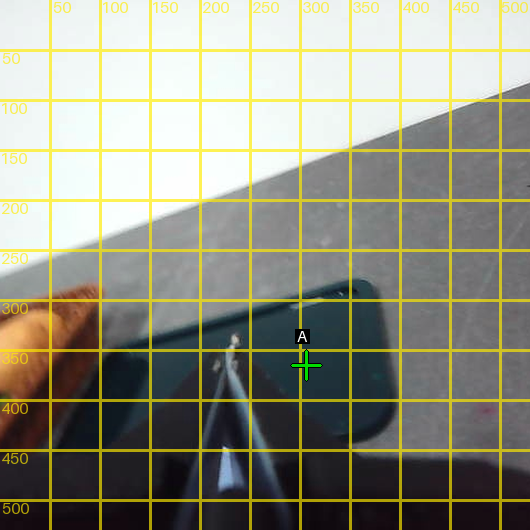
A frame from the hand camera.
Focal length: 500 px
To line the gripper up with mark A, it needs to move 6 cm to the right.
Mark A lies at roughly 36 cm from the camera.
